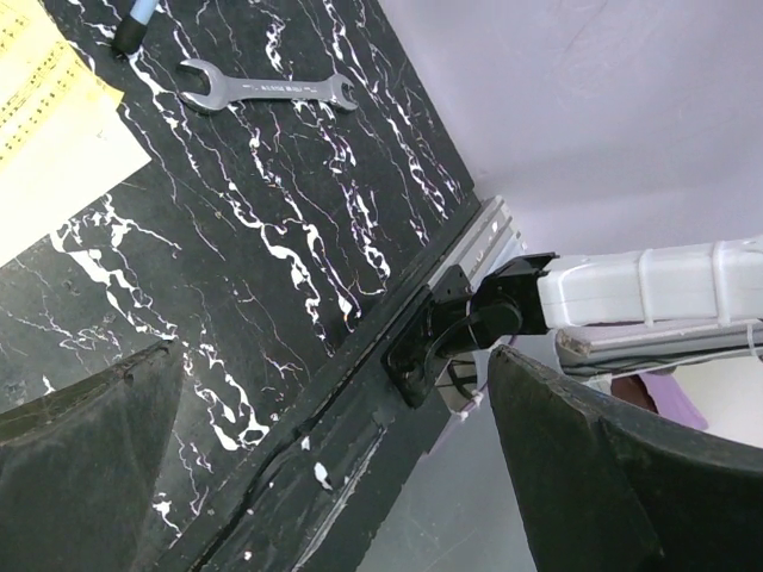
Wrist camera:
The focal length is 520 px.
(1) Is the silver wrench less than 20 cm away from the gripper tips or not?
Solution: No
